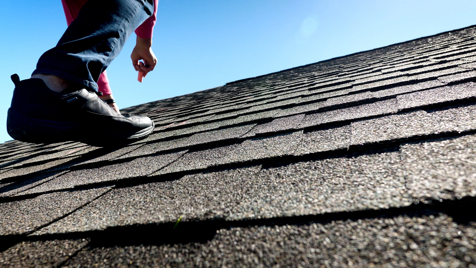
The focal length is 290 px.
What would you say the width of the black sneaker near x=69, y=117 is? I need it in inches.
4.0

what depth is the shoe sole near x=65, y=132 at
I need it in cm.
56.7

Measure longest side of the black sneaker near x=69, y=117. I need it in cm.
28.0

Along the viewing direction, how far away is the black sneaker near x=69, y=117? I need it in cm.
56.3

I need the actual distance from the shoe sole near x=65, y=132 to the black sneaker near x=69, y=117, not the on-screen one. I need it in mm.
32

